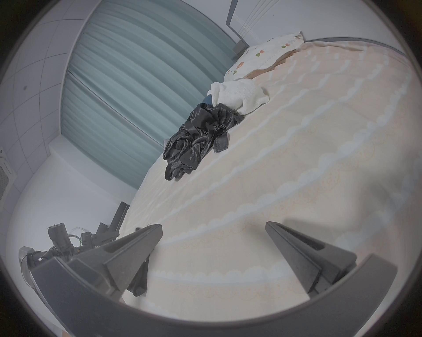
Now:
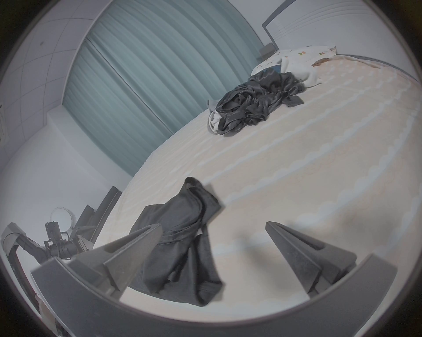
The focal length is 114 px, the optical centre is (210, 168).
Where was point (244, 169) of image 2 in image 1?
[168, 223]
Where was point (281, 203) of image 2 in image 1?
[169, 259]
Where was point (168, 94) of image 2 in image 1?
[152, 112]
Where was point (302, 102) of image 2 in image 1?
[227, 146]
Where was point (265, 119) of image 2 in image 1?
[194, 169]
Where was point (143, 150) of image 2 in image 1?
[142, 166]
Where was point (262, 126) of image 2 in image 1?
[190, 178]
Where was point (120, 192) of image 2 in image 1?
[128, 206]
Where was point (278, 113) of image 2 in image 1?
[204, 162]
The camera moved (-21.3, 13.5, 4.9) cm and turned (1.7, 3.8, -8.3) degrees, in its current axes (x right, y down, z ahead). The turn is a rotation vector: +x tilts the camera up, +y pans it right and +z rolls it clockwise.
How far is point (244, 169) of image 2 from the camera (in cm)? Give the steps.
Match in image 1: (168, 223)
Lens distortion: too large to triangulate
Estimated depth ≈ 21.2 cm
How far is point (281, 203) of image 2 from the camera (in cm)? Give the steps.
Match in image 1: (169, 259)
Lens distortion: too large to triangulate
Estimated depth ≈ 12.9 cm
